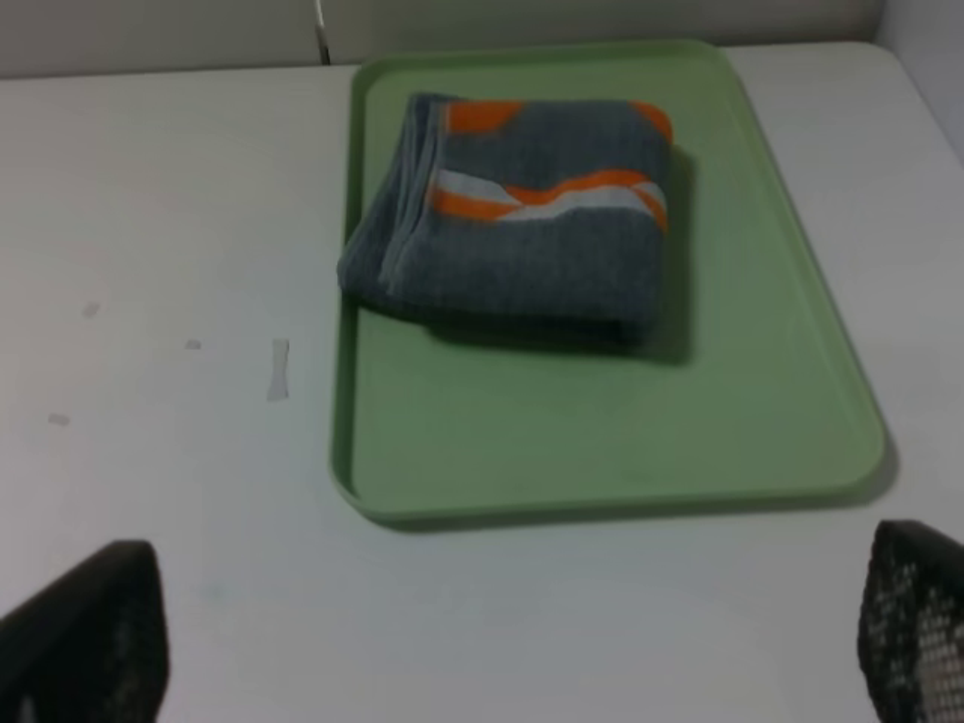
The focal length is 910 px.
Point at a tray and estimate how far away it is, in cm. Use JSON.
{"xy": [744, 407], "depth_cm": 46.5}
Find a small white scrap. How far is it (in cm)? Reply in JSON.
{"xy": [279, 368], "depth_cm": 48.4}
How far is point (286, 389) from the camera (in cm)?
47.5
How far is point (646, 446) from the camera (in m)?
0.451
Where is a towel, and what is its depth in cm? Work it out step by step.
Location: (517, 211)
Endpoints: (374, 200), (666, 223)
Span in the image = √((666 - 374)² + (223 - 200)²) = 293 px
Real span ≈ 16.4 cm
Distance = focal length · real span / span in the image = 910 · 16.4 / 293 = 50.9 cm
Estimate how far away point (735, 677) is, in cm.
38.0
